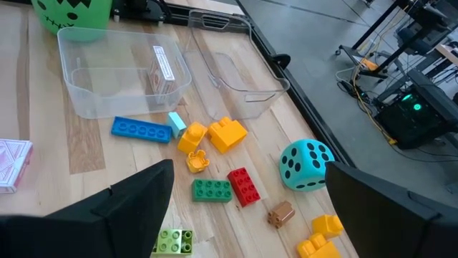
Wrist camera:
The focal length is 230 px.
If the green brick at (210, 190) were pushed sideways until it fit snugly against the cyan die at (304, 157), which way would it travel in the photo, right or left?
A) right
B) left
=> A
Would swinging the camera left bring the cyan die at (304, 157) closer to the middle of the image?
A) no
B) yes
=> A
